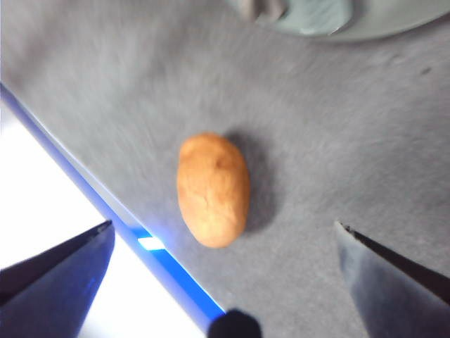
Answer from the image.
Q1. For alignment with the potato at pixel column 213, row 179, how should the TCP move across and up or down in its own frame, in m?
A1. Left by 0.013 m, down by 0.023 m

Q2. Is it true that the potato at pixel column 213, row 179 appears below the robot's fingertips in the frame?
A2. No

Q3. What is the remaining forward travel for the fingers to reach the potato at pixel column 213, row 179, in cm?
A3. 10.6 cm

